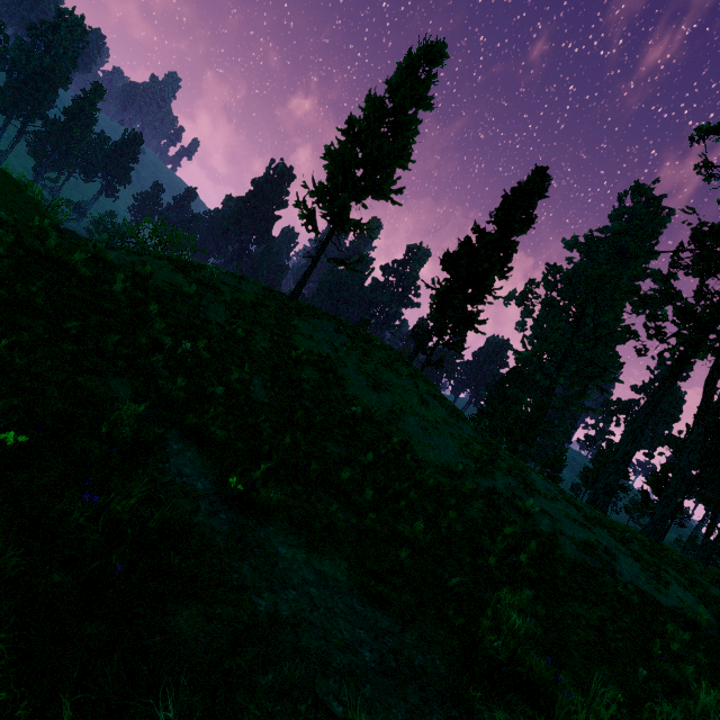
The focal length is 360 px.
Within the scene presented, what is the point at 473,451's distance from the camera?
49.3 feet

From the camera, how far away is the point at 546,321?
7038 cm

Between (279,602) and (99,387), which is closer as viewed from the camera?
(279,602)

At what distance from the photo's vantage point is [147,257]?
558 inches

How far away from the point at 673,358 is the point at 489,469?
713 inches

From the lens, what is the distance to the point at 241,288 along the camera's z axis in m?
16.1

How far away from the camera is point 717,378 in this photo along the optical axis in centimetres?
2198

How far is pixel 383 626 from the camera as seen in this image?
3246mm

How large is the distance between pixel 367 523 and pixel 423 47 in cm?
2501

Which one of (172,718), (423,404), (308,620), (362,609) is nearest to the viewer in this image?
(172,718)

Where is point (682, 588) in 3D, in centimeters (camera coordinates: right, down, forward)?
(1036, 736, 1157)

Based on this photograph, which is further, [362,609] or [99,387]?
[99,387]

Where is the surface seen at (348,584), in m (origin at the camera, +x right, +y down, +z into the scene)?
(-0.12, 2.30, 3.69)

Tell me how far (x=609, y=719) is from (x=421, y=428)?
1151 centimetres

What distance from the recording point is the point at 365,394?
14.8 m

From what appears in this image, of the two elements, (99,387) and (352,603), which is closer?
(352,603)

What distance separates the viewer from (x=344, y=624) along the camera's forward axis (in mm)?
2998

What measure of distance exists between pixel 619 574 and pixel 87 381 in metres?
13.7

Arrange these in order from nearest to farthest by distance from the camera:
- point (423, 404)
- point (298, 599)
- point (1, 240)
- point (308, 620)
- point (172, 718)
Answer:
1. point (172, 718)
2. point (308, 620)
3. point (298, 599)
4. point (1, 240)
5. point (423, 404)

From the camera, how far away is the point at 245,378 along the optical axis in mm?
10633

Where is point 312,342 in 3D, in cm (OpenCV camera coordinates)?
(-207, -76, 1560)

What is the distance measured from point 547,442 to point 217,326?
8072 cm

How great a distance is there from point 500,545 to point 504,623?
5.14 metres
